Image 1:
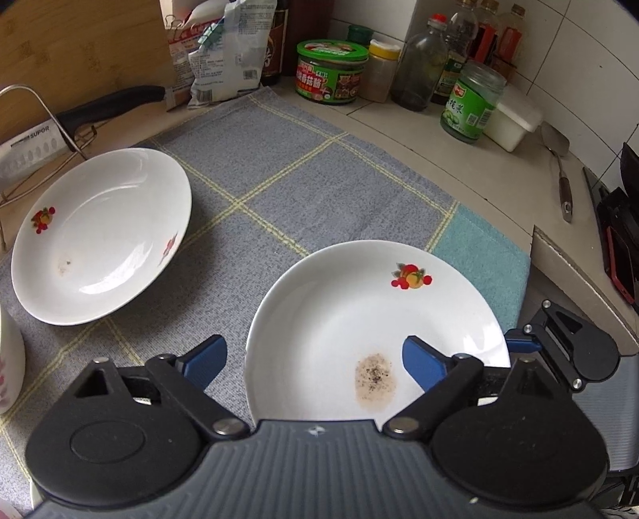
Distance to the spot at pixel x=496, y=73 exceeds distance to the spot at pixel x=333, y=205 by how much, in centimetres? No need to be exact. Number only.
4
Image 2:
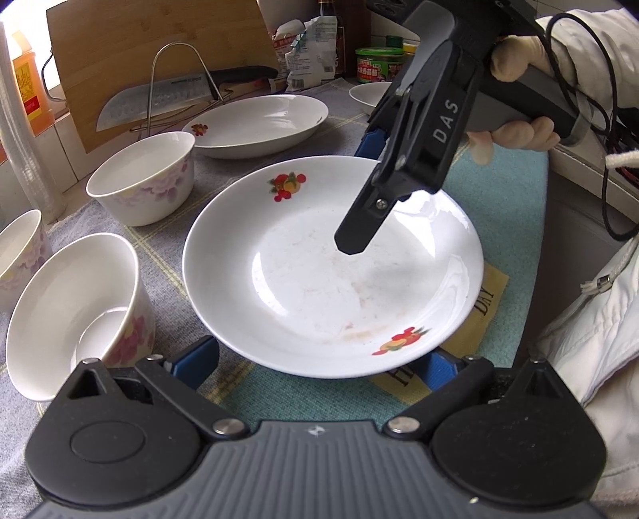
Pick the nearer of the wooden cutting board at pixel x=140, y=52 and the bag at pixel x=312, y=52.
wooden cutting board
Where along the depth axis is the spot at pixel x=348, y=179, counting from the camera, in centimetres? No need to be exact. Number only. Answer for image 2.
23
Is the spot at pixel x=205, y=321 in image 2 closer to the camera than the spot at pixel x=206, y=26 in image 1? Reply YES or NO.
YES.
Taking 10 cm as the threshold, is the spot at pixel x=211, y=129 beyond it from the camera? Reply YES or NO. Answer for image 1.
YES.
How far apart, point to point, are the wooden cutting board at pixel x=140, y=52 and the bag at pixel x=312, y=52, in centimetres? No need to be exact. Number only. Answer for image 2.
32
